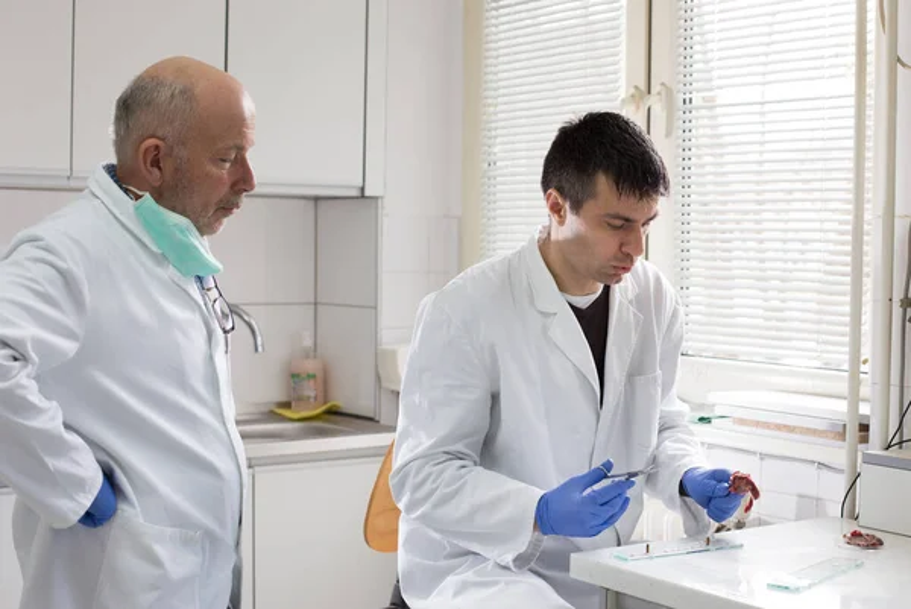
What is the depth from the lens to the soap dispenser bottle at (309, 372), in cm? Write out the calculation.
Edges: (305, 331), (307, 412)
Real span across the line of sight ≈ 24.4 cm
Span in the image = √((307 − 305)² + (412 − 331)²) = 81 px
Focal length ≈ 1210 px
Distance from the camera = focal length × real span ÷ span in the image = 1210 × 24.4 ÷ 81 = 364.5 cm
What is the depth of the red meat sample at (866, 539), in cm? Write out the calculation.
Edges: (843, 534), (883, 545)
Real span across the line of sight ≈ 7.1 cm
Span in the image = √((883 − 843)² + (545 − 534)²) = 41 px
Distance from the camera = focal length × real span ÷ span in the image = 1210 × 7.1 ÷ 41 = 209.5 cm
